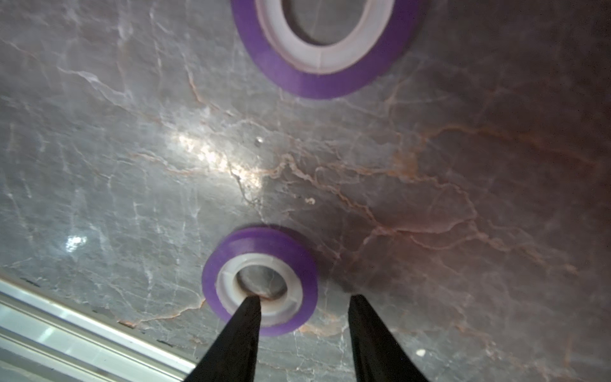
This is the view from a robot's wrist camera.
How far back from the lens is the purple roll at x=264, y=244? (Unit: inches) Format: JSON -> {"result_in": 3.6}
